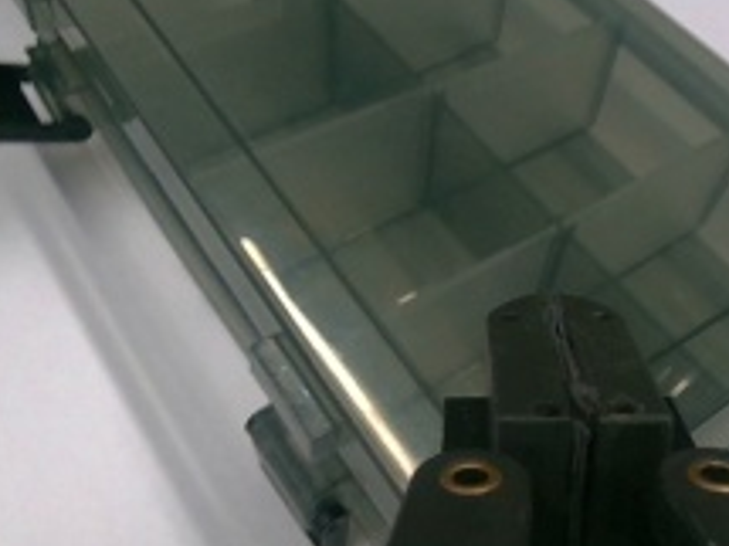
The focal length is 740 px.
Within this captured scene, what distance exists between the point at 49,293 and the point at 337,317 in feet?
0.307

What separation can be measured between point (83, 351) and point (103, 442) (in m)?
0.025

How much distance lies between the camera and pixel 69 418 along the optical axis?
17.4cm

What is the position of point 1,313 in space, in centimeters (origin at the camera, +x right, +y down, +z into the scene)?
(-8.5, 1.0, 19.2)

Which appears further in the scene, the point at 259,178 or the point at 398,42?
the point at 398,42

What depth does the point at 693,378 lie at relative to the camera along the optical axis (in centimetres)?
12.7

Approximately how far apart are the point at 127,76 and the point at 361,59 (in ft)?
0.196

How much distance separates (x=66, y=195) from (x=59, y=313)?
3.9cm

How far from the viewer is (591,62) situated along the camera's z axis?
19.8 cm

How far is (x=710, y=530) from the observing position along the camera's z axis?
58mm

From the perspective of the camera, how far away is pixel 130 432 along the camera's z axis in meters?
0.172

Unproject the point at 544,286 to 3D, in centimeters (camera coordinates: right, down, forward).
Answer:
(3.7, 0.3, 14.8)

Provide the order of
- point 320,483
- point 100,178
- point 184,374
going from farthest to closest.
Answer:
point 100,178, point 184,374, point 320,483

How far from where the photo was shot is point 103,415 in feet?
0.572

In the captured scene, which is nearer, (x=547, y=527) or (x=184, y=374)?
(x=547, y=527)

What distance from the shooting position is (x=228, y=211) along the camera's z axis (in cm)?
14.9

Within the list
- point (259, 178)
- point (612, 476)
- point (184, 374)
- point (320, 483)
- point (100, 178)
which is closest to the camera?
point (612, 476)

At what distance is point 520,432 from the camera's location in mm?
75

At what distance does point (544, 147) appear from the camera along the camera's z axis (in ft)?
0.717

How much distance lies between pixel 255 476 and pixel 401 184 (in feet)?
0.262

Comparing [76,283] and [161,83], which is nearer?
[161,83]

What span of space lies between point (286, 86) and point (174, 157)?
67 mm

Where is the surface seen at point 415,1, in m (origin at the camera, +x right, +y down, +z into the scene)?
(0.016, -0.079, 0.219)
